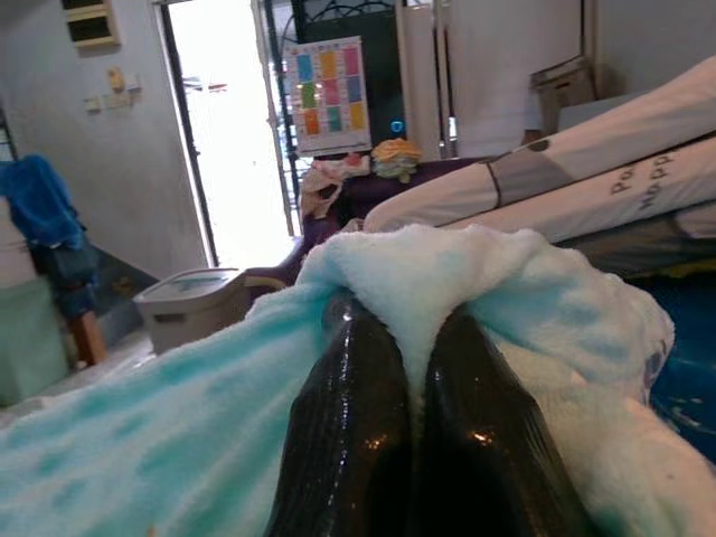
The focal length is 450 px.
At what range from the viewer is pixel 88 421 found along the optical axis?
11.5 cm

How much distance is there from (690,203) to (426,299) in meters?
0.720

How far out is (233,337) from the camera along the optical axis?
0.379ft

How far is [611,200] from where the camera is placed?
2.211 ft

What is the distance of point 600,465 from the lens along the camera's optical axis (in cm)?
6.7

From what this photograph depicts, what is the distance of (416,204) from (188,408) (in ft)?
2.576

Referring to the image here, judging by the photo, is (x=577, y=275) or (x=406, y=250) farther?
(x=577, y=275)

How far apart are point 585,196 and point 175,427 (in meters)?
0.730

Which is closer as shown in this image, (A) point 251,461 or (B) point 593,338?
(A) point 251,461

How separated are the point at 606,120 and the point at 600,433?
73.3 centimetres

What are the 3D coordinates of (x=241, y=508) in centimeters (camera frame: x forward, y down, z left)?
(8.3, 4.4, 2.1)

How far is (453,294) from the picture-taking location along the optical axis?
0.081 metres

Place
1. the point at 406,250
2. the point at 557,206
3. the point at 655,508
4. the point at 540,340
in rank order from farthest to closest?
the point at 557,206 → the point at 540,340 → the point at 406,250 → the point at 655,508

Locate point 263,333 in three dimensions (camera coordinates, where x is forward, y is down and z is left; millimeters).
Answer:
(112, 17, 23)

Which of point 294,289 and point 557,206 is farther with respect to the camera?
point 557,206

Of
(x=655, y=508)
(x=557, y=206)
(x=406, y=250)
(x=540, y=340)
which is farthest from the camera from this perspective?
(x=557, y=206)

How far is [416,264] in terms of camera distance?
83 millimetres

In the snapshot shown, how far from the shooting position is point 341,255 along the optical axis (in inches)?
3.67

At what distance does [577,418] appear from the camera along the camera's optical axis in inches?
3.27

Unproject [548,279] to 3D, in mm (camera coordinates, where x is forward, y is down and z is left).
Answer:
(109, 3, -46)

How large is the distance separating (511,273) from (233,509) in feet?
0.242

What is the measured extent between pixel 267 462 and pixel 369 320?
3.7cm

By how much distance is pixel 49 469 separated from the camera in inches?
4.19
